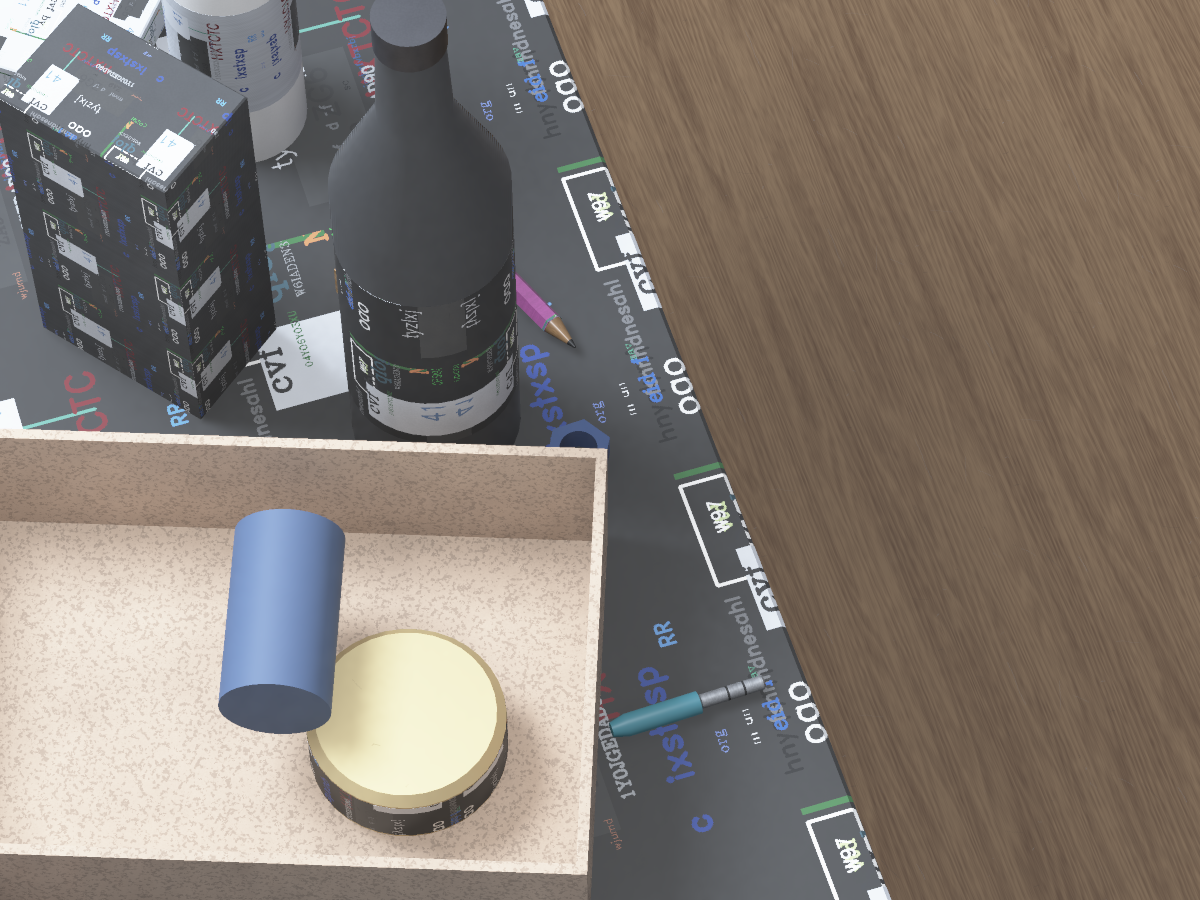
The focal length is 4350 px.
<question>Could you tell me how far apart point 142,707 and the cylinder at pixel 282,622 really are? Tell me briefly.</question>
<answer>It's about 0.10 metres.</answer>
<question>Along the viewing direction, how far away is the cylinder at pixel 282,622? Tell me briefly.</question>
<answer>1.81 metres or so.</answer>
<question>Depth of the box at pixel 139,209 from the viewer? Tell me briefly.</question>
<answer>1.82 metres from the camera.</answer>
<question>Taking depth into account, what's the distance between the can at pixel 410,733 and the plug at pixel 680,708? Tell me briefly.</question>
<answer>roughly 0.12 metres</answer>
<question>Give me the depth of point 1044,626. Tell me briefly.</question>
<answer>I'd estimate 2.96 metres.</answer>
